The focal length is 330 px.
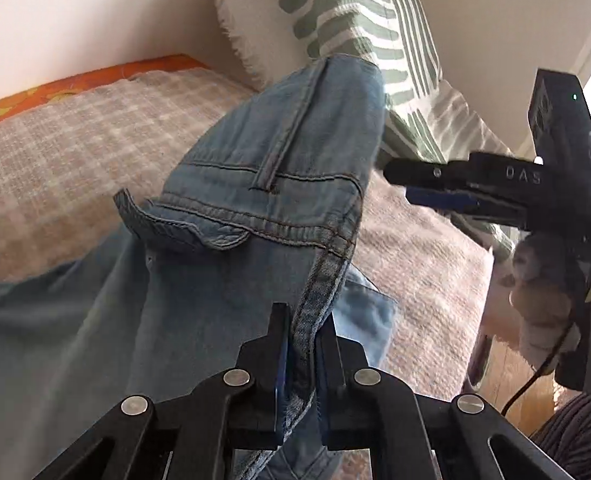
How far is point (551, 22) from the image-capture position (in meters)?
0.59

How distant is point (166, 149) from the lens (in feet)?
1.11

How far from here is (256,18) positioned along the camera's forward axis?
45.2cm

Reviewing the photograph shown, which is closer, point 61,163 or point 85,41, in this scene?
point 61,163

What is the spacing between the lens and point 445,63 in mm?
895

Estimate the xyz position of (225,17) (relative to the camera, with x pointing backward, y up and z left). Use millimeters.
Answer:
(-471, 381, 124)

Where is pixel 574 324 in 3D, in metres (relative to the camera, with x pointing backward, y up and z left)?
(-0.130, -0.049, -0.152)

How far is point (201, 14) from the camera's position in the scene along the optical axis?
528mm

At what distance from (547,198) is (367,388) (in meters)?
0.13

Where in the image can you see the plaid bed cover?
(11, 170)

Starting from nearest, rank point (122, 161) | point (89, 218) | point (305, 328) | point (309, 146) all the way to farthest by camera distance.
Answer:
point (305, 328) < point (309, 146) < point (89, 218) < point (122, 161)

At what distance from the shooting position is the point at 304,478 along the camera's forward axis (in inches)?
4.90

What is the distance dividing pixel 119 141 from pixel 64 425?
0.966 ft

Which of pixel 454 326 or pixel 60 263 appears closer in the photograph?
pixel 60 263

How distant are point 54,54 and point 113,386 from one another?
512 millimetres

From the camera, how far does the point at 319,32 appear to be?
0.44m

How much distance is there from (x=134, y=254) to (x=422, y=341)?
22.8cm

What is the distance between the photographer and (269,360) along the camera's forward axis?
0.279 ft
